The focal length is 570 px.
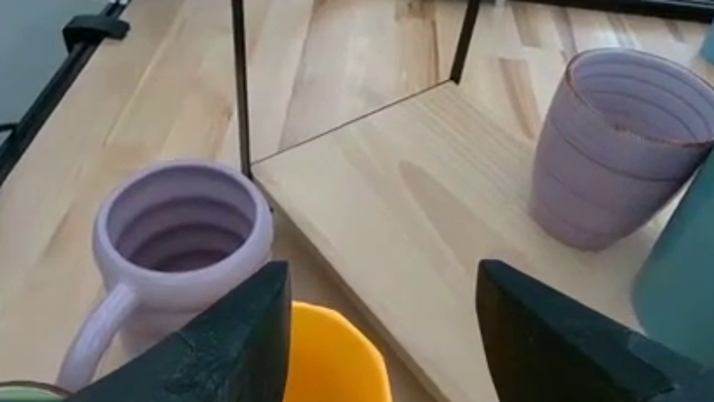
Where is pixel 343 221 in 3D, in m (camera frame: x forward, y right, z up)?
(0.362, -0.009, -0.013)

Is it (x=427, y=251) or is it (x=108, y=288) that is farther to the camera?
(x=427, y=251)

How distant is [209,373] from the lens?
0.063 m

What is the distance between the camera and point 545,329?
79 mm

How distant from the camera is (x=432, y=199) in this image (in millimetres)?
383

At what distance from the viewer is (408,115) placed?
17.35 inches

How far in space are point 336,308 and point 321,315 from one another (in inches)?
4.42

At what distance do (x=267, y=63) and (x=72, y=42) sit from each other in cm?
20.0

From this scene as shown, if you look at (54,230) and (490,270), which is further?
(54,230)

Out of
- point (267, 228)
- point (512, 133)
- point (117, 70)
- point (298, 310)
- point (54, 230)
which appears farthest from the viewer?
point (117, 70)

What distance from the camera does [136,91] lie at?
0.498m

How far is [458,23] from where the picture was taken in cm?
63.9

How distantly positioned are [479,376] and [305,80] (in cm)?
33.2

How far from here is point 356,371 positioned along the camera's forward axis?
0.256 metres

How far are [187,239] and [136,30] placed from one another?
0.342 m

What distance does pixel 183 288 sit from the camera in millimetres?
248

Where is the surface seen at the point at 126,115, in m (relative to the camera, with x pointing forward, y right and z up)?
(0.474, -0.198, 0.073)

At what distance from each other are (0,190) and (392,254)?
11.45 inches

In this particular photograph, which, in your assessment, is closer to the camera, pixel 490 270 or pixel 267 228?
pixel 490 270

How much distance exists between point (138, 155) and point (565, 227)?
0.321 metres

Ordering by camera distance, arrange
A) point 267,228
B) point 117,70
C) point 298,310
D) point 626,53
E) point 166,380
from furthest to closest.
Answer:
1. point 117,70
2. point 626,53
3. point 267,228
4. point 298,310
5. point 166,380

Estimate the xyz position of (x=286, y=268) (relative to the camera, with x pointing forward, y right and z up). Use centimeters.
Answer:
(10.3, -1.3, -1.2)

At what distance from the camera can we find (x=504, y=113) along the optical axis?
0.527 metres
